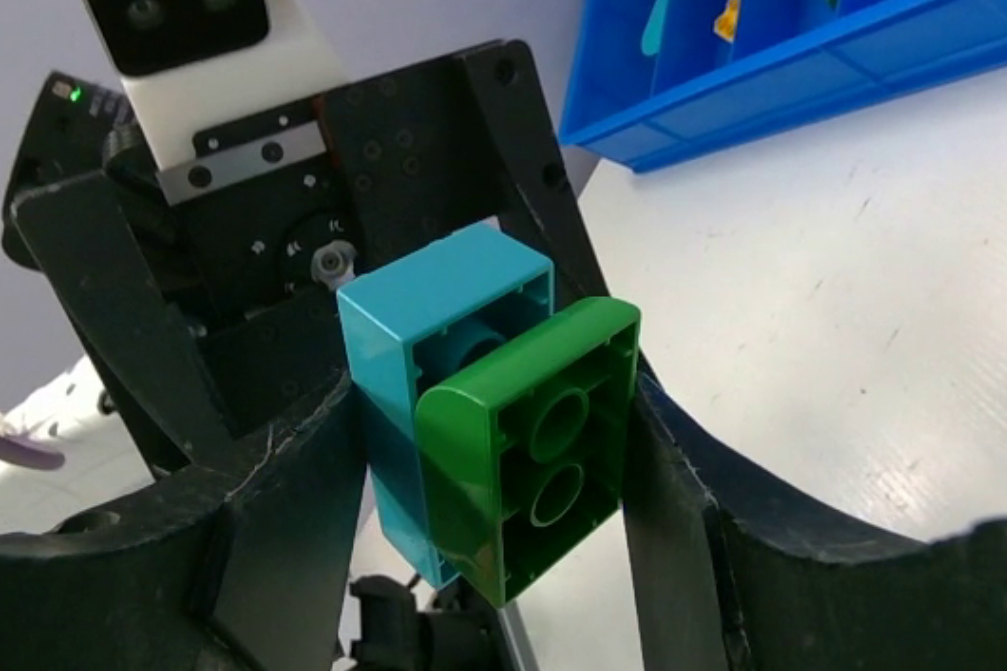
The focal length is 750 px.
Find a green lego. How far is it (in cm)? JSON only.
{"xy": [525, 430], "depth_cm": 11.0}
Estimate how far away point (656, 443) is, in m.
0.105
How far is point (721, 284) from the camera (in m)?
0.539
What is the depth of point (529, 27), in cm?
68.6
